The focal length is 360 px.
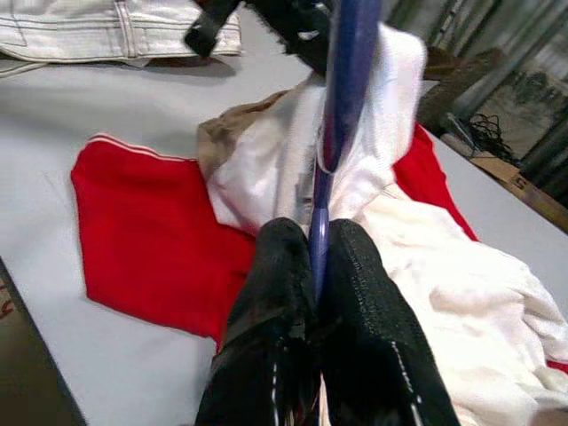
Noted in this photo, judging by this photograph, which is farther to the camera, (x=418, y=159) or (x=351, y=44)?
(x=418, y=159)

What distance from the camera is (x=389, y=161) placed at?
195 mm

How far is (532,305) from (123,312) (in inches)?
12.50

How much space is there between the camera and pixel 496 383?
0.698ft

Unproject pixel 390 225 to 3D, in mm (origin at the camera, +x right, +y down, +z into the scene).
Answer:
(89, 14, 298)

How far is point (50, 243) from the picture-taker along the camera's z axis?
0.205 metres

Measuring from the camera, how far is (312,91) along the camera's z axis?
0.216 metres

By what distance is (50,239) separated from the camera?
0.207m

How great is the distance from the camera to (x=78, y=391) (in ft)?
0.530

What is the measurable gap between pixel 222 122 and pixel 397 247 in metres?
0.168

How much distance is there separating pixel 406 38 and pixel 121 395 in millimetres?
223

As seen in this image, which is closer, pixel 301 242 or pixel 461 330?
pixel 301 242

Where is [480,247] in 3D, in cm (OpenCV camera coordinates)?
(17.9, 3.5, 32.6)

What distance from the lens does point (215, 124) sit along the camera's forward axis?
0.288 metres

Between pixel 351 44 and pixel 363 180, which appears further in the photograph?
pixel 363 180

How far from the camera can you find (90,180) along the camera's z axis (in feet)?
0.809

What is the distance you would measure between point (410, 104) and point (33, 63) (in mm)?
331
